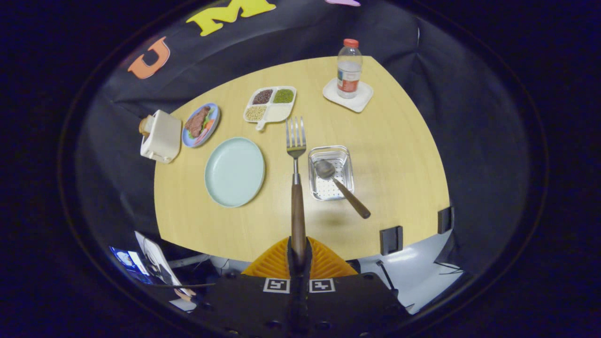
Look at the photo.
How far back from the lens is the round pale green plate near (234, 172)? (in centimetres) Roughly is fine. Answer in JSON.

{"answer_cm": 39}

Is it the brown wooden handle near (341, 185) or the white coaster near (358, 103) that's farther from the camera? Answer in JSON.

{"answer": "white coaster"}

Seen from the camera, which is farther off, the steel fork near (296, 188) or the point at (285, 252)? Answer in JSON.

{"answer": "steel fork near (296, 188)"}

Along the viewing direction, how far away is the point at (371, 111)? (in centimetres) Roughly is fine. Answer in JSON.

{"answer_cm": 36}

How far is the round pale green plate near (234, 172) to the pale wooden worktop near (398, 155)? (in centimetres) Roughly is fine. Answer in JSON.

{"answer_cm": 44}

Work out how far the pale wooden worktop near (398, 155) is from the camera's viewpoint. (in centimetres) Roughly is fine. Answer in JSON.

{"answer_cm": 32}

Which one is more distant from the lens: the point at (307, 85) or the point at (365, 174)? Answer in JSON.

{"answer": "point at (307, 85)"}

